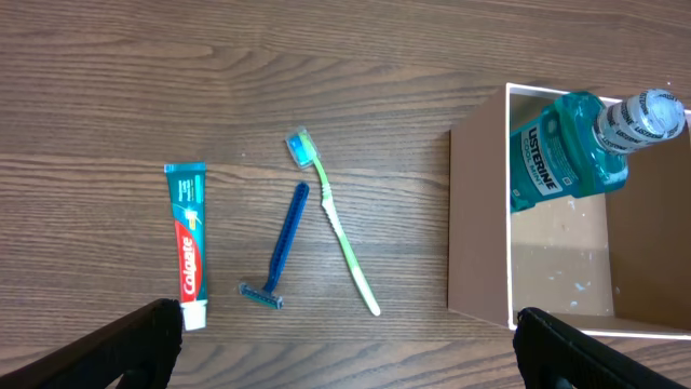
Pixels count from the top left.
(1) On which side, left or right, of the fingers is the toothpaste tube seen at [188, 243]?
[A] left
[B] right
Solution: A
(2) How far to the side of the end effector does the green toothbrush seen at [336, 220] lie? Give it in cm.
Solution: Left 1.0 centimetres.
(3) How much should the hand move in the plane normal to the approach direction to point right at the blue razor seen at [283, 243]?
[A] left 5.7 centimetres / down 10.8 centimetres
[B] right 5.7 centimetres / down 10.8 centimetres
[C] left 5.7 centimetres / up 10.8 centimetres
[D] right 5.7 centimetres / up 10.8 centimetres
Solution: A
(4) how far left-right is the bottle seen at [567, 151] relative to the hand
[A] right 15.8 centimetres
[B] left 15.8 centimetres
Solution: A
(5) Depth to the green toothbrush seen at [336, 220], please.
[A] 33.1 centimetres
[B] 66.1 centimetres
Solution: A
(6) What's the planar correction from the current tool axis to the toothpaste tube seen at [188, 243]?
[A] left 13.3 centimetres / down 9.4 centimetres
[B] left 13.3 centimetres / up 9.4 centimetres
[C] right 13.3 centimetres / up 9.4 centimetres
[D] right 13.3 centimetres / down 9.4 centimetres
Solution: A
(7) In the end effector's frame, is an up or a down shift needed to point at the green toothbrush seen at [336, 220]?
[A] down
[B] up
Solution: A
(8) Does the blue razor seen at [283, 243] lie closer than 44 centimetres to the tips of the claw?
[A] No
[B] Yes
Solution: B
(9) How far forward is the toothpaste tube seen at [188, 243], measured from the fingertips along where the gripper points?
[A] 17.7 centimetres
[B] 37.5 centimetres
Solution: A
